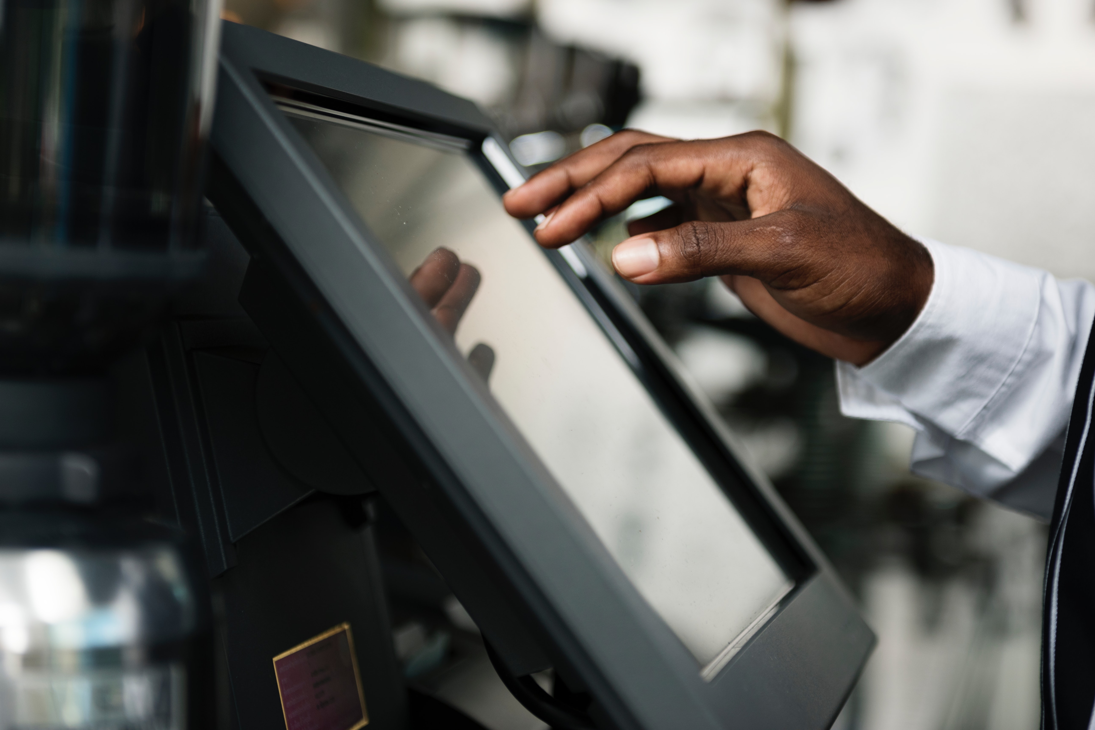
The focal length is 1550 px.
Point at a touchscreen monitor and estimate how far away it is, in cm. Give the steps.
Location: (562, 384)
Edges: (276, 97), (751, 629)
Apparent span = √((751 - 276)² + (629 - 97)²) = 713 px
Actual span ≈ 30.0 cm
Depth = focal length · actual span / apparent span = 1550 · 30.0 / 713 = 65.2 cm
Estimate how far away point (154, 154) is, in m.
0.514
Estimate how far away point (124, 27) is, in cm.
50.7
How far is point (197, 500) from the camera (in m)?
0.622
